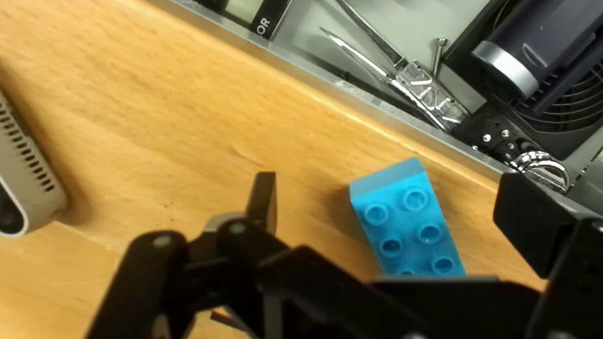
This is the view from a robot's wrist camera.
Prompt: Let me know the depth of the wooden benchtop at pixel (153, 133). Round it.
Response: Maybe 21 centimetres.

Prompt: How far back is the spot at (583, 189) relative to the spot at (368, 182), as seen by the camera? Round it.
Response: The gap is 17 centimetres.

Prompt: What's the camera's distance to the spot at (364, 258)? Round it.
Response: I'd say 22 centimetres.

